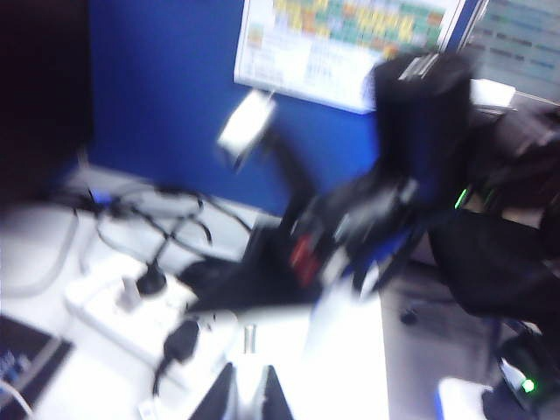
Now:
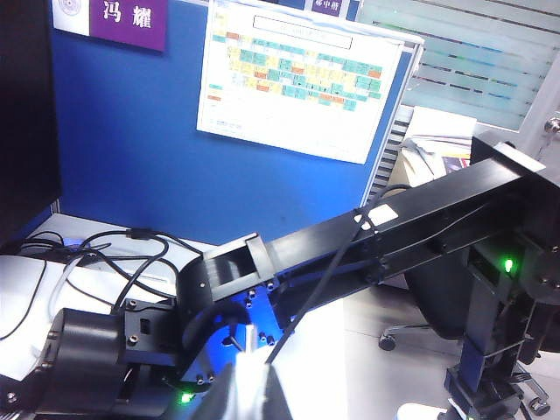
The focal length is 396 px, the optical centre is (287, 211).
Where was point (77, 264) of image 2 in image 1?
[108, 221]
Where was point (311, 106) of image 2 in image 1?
[360, 52]
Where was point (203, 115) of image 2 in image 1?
[241, 62]
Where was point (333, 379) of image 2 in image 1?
[378, 348]
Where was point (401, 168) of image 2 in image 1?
hidden
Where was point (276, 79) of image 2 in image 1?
[325, 19]
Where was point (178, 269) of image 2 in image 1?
[210, 230]
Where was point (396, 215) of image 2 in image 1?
moved
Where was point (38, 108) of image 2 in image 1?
[70, 37]
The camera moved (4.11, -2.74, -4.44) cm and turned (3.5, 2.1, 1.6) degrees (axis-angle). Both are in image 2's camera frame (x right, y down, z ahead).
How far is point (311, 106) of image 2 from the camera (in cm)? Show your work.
Same point in image 1: (360, 52)
Lens distortion: small
Corrected for the turn = (360, 52) rotated by (-3.5, -2.1, -1.6) degrees = (340, 79)
Disparity in x = 340 - 311 = 29 px
Pixels from centre = 340 - 287 = 53 px
Depth = (focal length * move right - pixels from centre * move ahead) / disparity = (396 * 4.11 - 53 * (-4.44)) / 29 = (1627.56 - (-235.32)) / 29 = 1862.88 / 29 = 64.2 cm
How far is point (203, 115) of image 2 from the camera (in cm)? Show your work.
Same point in image 1: (241, 62)
Lens distortion: small
Corrected for the turn = (241, 62) rotated by (-3.5, -2.1, -1.6) degrees = (224, 90)
Disparity in y = 90 - 115 = -25 px
Pixels from centre = 90 - 211 = -121 px
Depth = (focal length * move down - pixels from centre * move ahead) / disparity = (396 * (-2.74) - (-121) * (-4.44)) / (-25) = (-1085.04 - 537.24) / (-25) = -1622.28 / (-25) = 64.9 cm
